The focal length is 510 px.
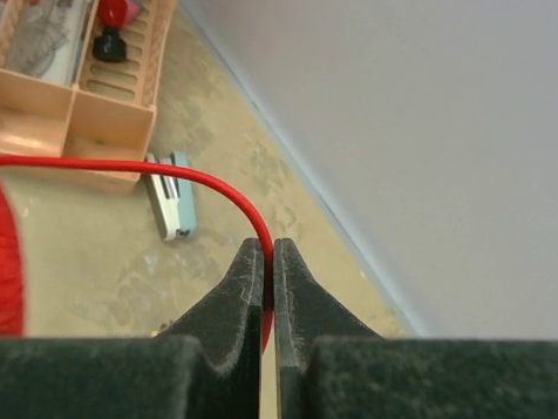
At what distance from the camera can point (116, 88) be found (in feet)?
2.06

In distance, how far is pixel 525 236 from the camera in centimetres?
53.7

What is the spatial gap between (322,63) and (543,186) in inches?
11.23

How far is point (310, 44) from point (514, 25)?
0.24 metres

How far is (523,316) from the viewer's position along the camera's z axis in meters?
0.58

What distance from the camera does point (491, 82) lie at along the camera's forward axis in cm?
48.9

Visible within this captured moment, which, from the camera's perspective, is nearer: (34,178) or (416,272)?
(34,178)

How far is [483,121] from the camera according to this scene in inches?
20.19

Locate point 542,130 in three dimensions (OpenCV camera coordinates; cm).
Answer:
(24.8, -7.4, 47.7)

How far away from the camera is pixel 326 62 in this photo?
0.62 meters

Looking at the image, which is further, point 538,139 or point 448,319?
point 448,319

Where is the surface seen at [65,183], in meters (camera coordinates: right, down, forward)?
(-0.235, -0.028, 0.555)

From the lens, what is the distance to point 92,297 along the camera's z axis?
0.52 m

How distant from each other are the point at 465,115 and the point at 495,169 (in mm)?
64

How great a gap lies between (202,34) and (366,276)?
416mm

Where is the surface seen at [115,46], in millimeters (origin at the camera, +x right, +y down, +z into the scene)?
(-200, -199, 611)

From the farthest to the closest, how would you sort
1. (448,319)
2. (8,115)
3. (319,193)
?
(319,193), (448,319), (8,115)

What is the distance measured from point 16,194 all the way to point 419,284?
0.49m

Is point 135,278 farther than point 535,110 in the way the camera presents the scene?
Yes

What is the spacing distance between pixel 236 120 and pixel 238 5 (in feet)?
0.50

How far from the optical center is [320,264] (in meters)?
0.67

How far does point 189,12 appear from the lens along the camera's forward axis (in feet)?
2.42

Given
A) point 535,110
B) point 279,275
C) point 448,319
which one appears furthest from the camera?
point 448,319
